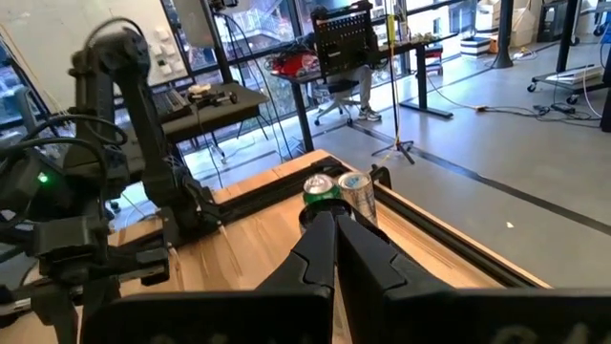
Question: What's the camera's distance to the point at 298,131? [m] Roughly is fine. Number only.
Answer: 3.5

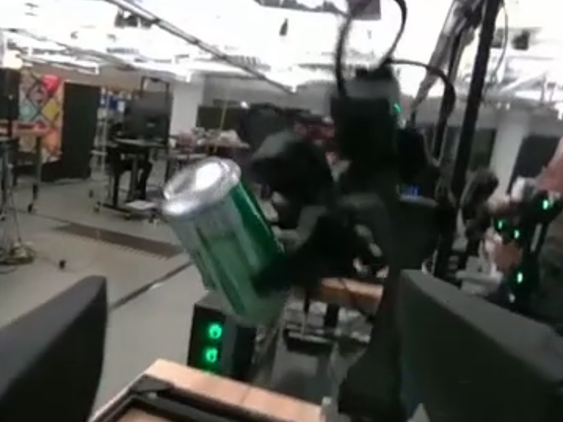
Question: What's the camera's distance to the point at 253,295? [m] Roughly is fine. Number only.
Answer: 0.4

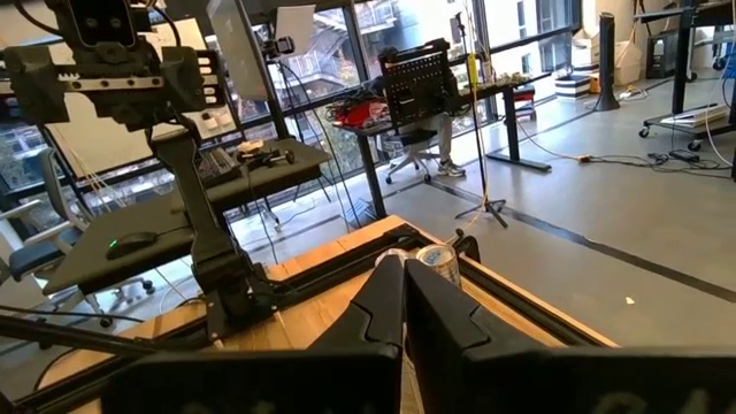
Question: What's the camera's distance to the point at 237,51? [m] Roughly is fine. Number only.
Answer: 1.1

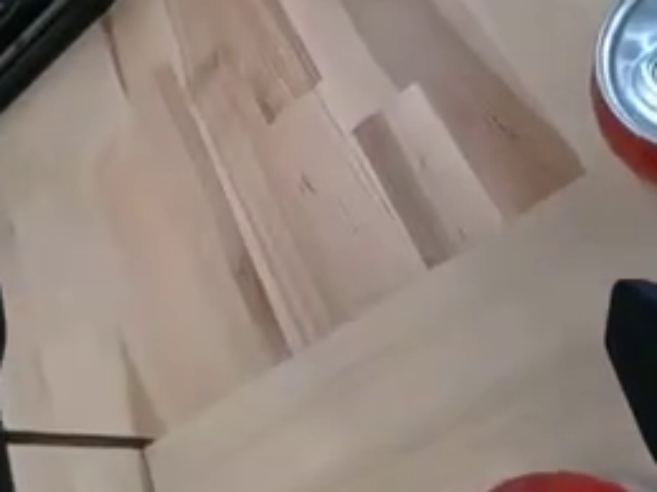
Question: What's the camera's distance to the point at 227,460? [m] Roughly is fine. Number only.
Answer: 0.4

